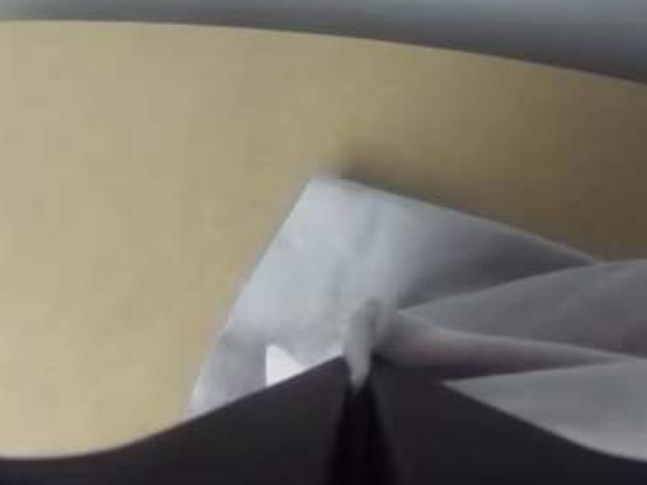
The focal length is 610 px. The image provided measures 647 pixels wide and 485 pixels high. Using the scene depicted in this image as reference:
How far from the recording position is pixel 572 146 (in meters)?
0.30

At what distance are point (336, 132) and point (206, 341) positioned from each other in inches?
4.52

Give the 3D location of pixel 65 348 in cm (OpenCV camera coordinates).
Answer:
(-10.4, 4.4, 22.8)

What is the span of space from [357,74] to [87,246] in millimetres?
156

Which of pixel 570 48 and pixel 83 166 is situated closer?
pixel 83 166

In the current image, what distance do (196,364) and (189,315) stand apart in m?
0.02

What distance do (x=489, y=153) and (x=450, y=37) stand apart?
179 millimetres

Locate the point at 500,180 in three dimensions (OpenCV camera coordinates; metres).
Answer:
(0.085, -0.030, 0.282)

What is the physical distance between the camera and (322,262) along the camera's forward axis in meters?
0.24

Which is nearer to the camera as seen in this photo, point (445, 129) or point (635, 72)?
point (445, 129)

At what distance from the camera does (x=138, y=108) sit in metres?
0.28

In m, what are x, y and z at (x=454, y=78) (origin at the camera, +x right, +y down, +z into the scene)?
(0.068, -0.086, 0.305)

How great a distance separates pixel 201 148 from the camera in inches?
10.68

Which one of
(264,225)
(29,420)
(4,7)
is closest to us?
(29,420)

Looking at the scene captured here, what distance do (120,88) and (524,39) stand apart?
0.30 metres

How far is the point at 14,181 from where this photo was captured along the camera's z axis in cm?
25.4

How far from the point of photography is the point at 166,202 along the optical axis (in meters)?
0.26

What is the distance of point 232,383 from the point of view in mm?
233

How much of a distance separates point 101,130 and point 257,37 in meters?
0.09

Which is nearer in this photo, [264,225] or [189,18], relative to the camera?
[264,225]

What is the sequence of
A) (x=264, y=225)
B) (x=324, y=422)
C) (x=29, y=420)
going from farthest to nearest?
(x=264, y=225) → (x=29, y=420) → (x=324, y=422)

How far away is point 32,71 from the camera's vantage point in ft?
0.91

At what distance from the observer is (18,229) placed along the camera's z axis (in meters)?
0.24
